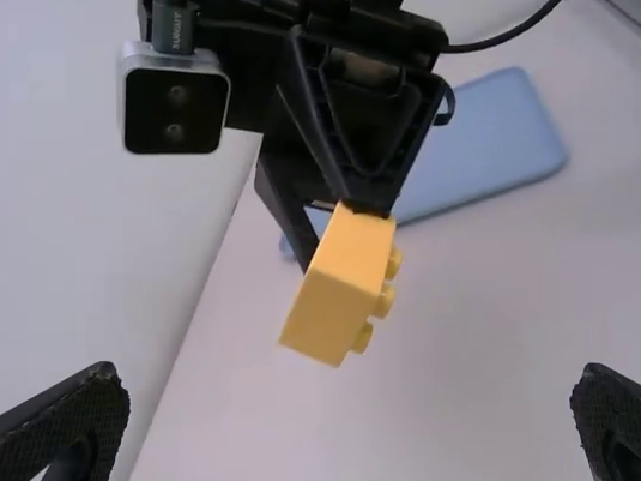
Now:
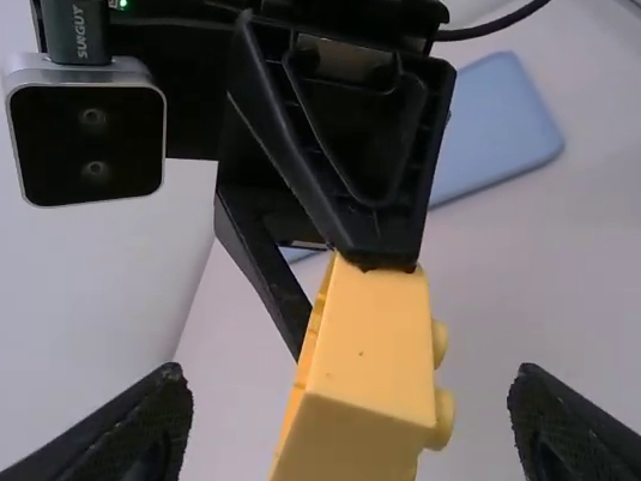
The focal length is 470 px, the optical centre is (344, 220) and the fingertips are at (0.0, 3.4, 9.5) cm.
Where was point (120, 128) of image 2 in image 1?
[195, 102]
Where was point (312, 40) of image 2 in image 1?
[341, 54]
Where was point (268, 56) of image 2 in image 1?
[309, 64]
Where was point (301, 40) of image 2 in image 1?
[333, 53]
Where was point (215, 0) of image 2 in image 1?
[271, 8]
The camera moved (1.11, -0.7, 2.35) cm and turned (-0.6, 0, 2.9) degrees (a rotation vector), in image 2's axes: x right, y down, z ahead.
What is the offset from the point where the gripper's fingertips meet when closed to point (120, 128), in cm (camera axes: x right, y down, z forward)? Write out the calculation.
Match in image 1: (195, 102)
Lens distortion: small
Without the rotation = (195, 102) rotated by (0.6, 0, -2.9) degrees = (189, 104)
Disparity in x = 189 - 120 = 69 px
Pixels from centre = 189 - 344 = -155 px
Depth = (focal length × move right - pixels from centre × move ahead) / disparity = (470 × 1.11 - (-155) × 2.35) / 69 = (521.7 - (-364.25)) / 69 = 885.95 / 69 = 12.8 cm
Right of the camera = (x - centre x) × depth / focal length = (120 - 344) × 12.8 / 470 = -6.1 cm
Down from the camera = (y - centre y) × depth / focal length = (128 - 220) × 12.8 / 470 = -2.5 cm
Offset = (right, down, depth) - fingertips = (-6.1, -2.5, 12.8) - (0.0, 3.4, 9.5) = (-6.1, -5.9, 3.3) cm
Is that point where the fingertips would close? no
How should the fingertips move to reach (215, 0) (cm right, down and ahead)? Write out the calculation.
Match in image 1: (271, 8)
Lens distortion: small
Without the rotation = (271, 8) rotated by (0.6, 0, -2.9) degrees = (260, 6)
Disparity in x = 260 - 215 = 45 px
Pixels from centre = 260 - 344 = -84 px
Depth = (focal length × move right - pixels from centre × move ahead) / disparity = (470 × 1.11 - (-84) × 2.35) / 45 = (521.7 - (-197.4)) / 45 = 719.1 / 45 = 16.0 cm
Right of the camera ≈ -4.5 cm
Down from the camera ≈ -7.6 cm
Offset = (right, down, depth) - fingertips = (-4.5, -7.6, 16.0) - (0.0, 3.4, 9.5) = (-4.5, -11.0, 6.5) cm
Is that point where the fingertips would close? no
